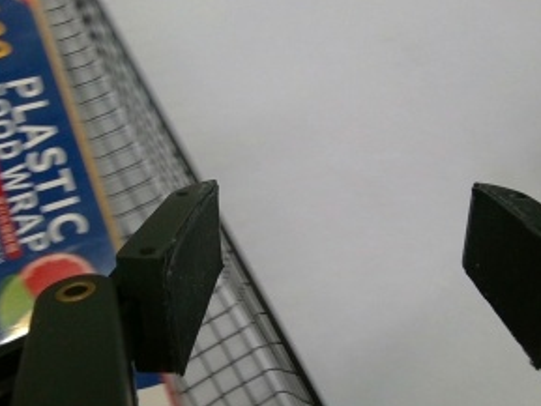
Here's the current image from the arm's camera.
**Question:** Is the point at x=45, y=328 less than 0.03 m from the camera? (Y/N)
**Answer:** N

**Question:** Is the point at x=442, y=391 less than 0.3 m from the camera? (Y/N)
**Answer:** Y

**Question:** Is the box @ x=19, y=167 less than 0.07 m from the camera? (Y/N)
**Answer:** N

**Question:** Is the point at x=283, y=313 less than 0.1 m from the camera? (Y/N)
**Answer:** N

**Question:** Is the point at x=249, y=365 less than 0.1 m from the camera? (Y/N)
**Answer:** N

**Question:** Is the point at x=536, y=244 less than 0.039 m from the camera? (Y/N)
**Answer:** N

